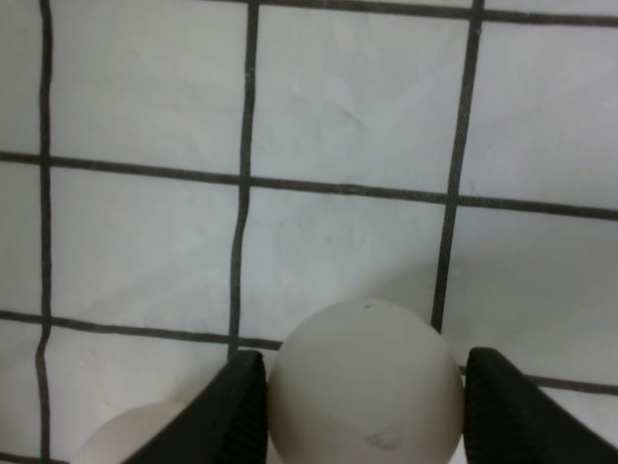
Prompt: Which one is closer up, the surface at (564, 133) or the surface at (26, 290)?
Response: surface at (564, 133)

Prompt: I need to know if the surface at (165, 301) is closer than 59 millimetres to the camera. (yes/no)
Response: No

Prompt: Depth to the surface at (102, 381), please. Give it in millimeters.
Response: 146

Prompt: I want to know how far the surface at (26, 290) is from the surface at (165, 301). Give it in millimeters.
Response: 35

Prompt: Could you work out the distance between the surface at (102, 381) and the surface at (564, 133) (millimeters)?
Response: 121

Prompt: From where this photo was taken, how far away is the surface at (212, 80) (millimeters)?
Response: 131

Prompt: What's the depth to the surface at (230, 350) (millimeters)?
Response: 139

